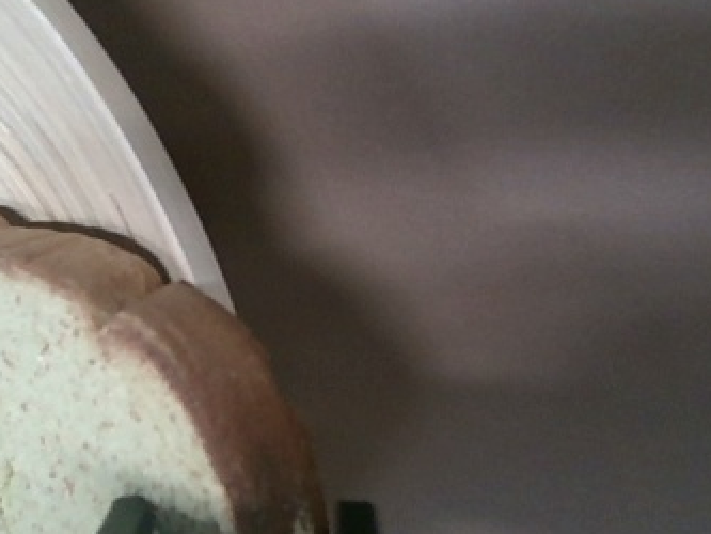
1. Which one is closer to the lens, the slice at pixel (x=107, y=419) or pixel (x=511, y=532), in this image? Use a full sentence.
In the depth comparison of the slice at pixel (x=107, y=419) and pixel (x=511, y=532), the closer one is the slice at pixel (x=107, y=419).
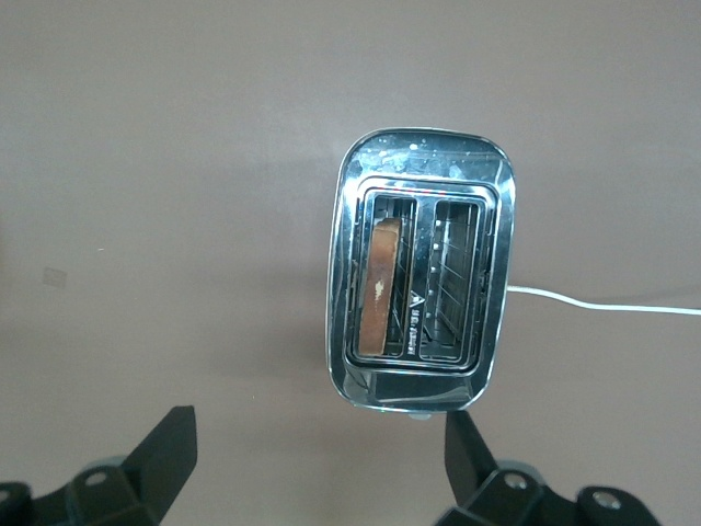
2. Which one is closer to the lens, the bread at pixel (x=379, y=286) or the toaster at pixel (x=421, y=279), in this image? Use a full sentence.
In the depth comparison of the bread at pixel (x=379, y=286) and the toaster at pixel (x=421, y=279), the closer one is the bread.
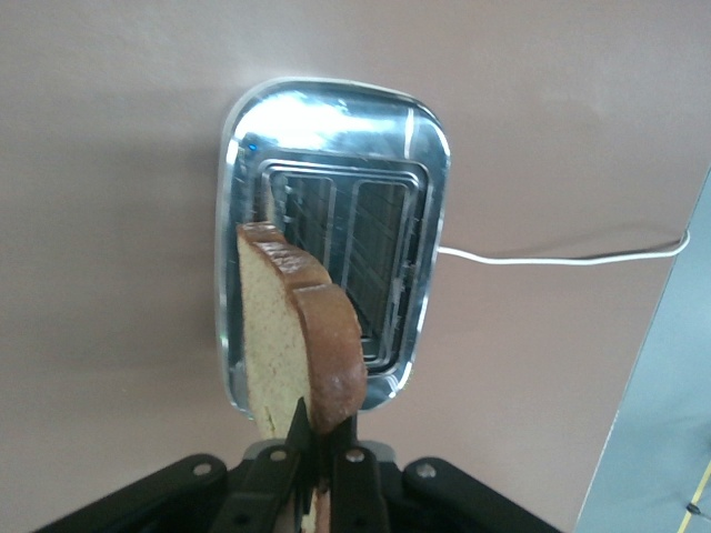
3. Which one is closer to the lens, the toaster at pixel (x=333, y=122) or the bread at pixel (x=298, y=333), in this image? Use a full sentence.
In the depth comparison of the toaster at pixel (x=333, y=122) and the bread at pixel (x=298, y=333), the closer one is the bread.
